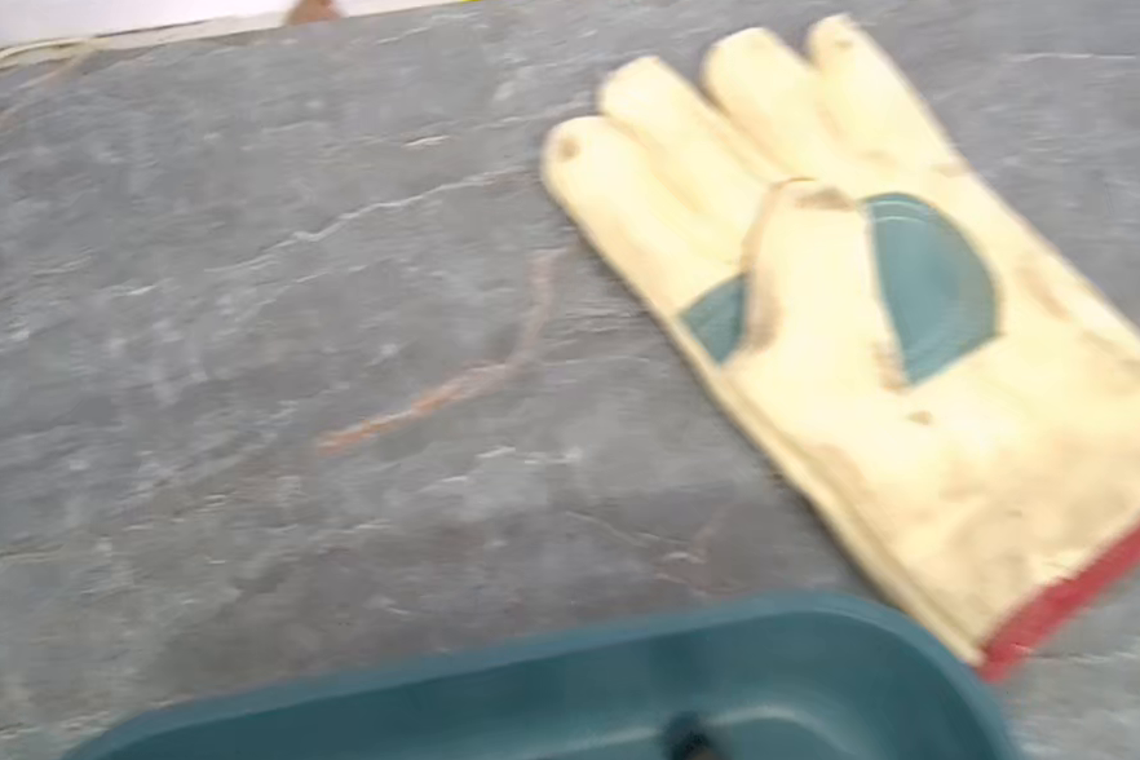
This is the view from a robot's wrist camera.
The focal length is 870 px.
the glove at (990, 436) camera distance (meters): 0.29
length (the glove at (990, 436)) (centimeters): 24
